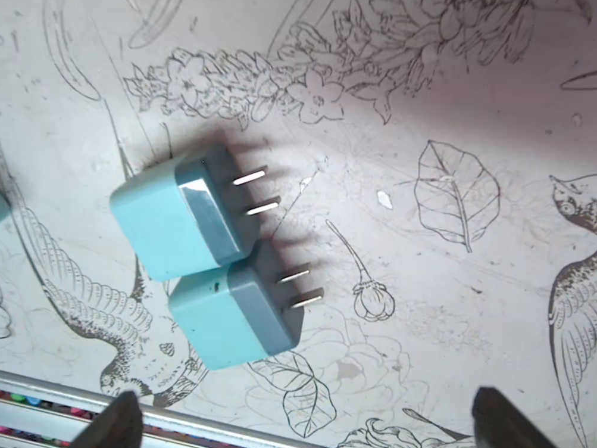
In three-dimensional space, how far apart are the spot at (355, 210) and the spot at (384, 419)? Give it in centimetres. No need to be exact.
12 cm.
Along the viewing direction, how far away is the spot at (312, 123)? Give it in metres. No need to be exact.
0.16 m.
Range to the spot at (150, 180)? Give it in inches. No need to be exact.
6 in.
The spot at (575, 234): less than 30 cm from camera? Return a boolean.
True
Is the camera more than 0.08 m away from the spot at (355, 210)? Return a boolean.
True
